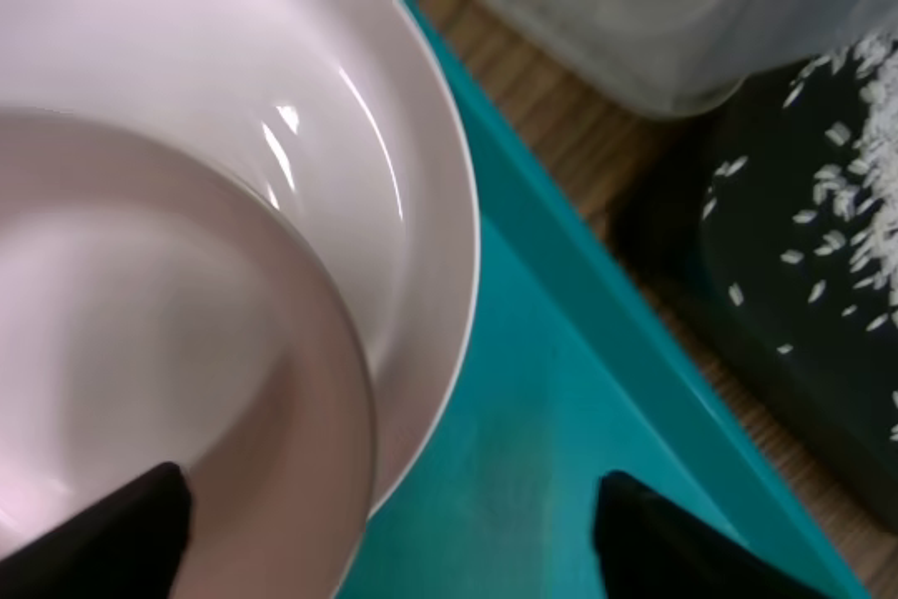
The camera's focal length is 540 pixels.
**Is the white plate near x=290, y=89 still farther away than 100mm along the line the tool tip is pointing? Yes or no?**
No

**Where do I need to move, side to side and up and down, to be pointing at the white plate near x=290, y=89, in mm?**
Left 25mm, up 60mm

